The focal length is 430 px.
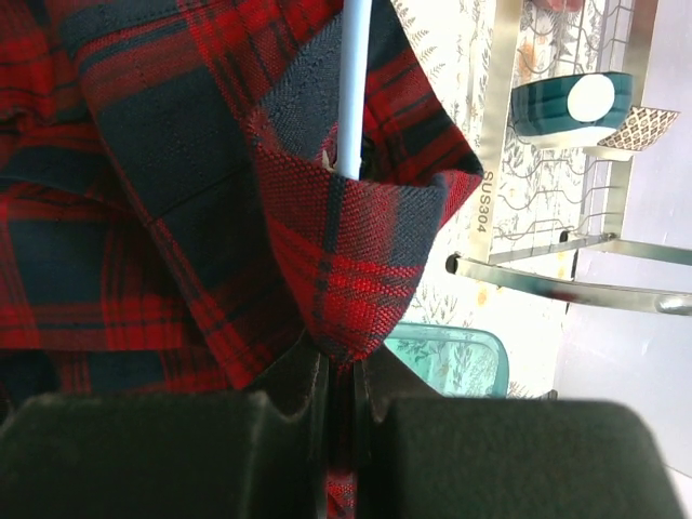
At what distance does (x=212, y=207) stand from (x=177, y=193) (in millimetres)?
14

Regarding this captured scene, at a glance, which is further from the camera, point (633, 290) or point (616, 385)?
point (616, 385)

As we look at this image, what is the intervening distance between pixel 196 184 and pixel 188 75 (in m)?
0.043

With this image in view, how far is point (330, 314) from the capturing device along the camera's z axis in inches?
3.83

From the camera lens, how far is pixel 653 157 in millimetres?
620

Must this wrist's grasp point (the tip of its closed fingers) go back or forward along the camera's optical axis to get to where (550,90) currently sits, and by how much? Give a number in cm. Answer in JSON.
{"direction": "forward", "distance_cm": 24.7}

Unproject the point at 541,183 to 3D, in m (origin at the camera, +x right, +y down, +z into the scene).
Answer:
(0.269, -0.112, 0.584)

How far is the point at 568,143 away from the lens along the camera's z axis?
0.424 metres

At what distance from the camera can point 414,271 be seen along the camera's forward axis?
0.319ft

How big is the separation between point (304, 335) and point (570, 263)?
2.273 ft

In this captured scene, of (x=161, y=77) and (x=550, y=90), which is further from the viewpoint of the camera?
(x=550, y=90)

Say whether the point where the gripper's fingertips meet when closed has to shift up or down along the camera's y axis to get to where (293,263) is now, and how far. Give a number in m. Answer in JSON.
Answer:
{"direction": "up", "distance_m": 0.019}

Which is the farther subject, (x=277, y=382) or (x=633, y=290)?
(x=633, y=290)

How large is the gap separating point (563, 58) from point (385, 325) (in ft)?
2.021

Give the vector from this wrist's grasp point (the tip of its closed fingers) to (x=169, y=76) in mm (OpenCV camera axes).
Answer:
(-67, -91, 13)

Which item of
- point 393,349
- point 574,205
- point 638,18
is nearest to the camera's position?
point 393,349

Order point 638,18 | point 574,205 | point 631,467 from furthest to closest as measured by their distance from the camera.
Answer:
point 574,205
point 638,18
point 631,467

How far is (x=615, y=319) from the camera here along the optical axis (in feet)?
2.216

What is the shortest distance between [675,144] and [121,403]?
2.519 ft

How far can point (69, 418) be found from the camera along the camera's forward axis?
0.033 meters

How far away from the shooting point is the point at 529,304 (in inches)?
24.79

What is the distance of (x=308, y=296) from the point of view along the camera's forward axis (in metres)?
0.099

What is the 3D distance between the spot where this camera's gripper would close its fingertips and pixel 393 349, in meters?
0.339

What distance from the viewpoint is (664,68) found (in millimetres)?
600

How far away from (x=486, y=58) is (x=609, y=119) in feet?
0.494

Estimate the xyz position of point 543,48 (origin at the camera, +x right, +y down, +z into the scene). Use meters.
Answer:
(0.250, -0.275, 0.533)

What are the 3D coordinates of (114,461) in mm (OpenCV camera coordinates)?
(-17, 15, 31)
